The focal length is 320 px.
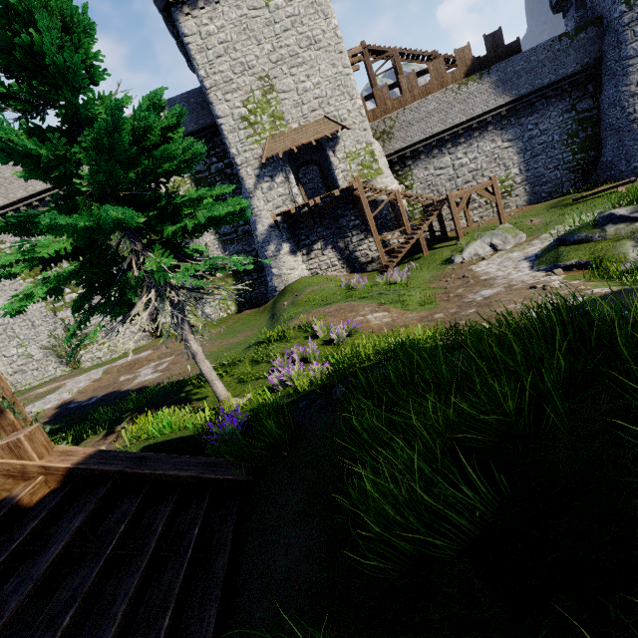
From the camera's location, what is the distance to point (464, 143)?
2423 centimetres

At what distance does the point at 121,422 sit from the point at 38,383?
974 inches

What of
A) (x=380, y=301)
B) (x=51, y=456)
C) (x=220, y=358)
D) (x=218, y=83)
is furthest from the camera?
(x=218, y=83)

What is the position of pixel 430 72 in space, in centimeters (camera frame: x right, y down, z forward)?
(813, -1804, 2333)

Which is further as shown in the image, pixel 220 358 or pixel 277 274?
pixel 277 274

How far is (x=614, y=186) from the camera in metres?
19.2

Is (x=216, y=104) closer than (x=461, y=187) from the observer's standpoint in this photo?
Yes

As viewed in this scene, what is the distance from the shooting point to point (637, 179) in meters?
20.4

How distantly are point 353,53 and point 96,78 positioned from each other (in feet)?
80.6

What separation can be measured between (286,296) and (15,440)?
58.9 feet

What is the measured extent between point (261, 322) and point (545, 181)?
23.7 m

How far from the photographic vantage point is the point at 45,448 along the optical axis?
3986 mm

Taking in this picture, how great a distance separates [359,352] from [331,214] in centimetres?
1887

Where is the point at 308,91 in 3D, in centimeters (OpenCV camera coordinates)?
(-71, -1543, 2161)

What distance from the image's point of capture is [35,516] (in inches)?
133

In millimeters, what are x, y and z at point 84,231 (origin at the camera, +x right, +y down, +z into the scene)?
(-4298, -1597, 5840)

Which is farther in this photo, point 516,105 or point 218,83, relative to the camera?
point 516,105

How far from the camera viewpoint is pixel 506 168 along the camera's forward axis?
957 inches

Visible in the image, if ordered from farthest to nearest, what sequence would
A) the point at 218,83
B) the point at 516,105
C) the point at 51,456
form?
1. the point at 516,105
2. the point at 218,83
3. the point at 51,456

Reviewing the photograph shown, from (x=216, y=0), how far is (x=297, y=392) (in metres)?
25.7

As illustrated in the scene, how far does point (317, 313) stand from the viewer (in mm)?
13844

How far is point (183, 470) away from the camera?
4094 mm

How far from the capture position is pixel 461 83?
22750 millimetres
